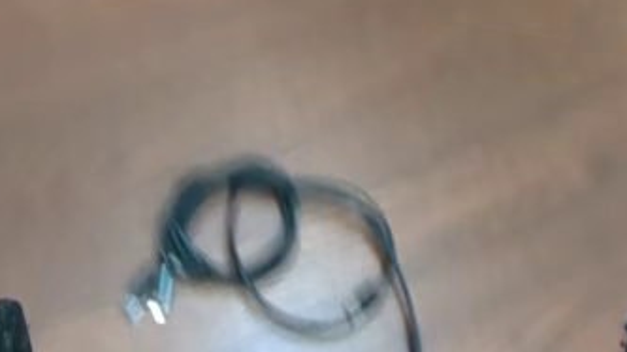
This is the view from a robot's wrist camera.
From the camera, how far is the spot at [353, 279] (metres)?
about 0.525 metres
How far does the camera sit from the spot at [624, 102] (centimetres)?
about 65.1 centimetres
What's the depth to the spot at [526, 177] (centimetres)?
about 59.3 centimetres
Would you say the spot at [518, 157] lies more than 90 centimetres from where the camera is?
no
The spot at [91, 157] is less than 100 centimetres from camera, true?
yes
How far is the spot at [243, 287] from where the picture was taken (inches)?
about 20.1 inches
